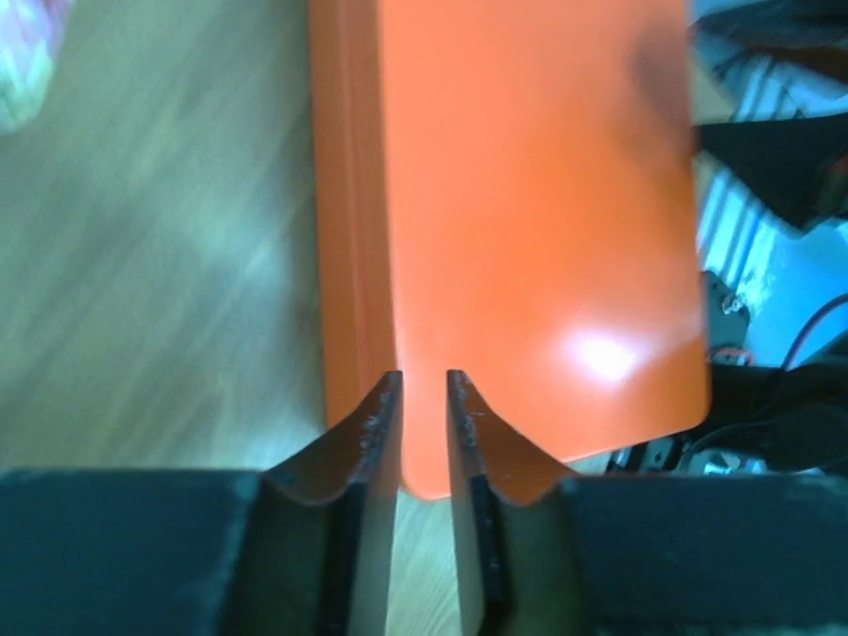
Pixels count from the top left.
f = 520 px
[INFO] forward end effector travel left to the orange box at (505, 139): 0.114 m
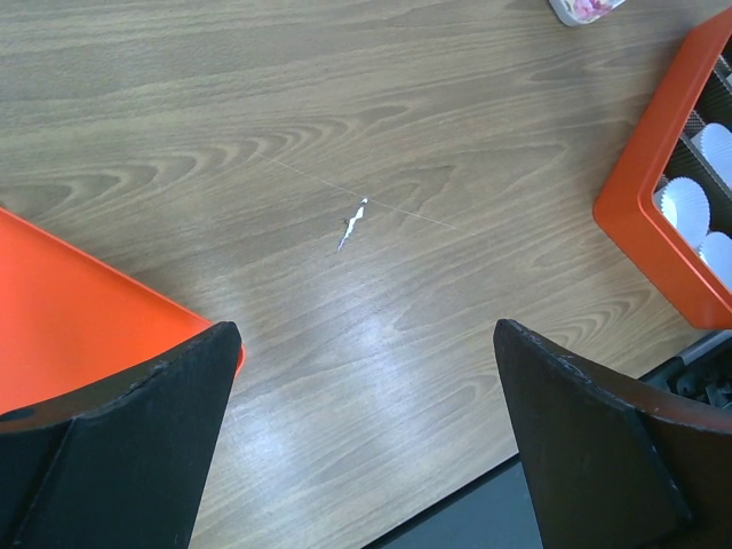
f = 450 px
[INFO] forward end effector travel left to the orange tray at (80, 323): 0.068 m
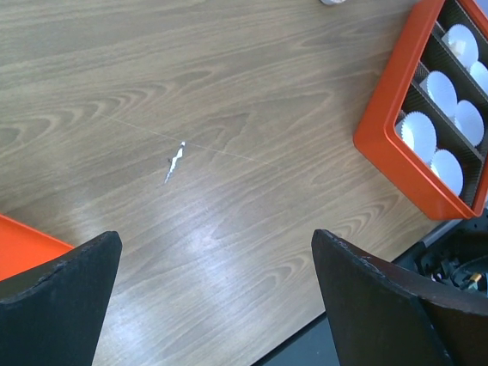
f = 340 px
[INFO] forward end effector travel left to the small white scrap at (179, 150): 0.177 m
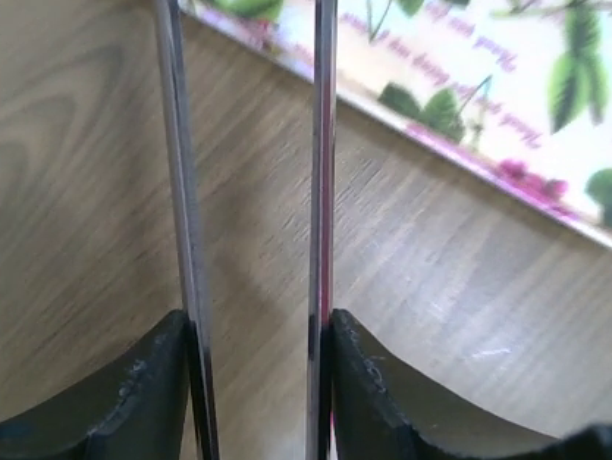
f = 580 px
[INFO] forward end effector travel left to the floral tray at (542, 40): 0.091 m
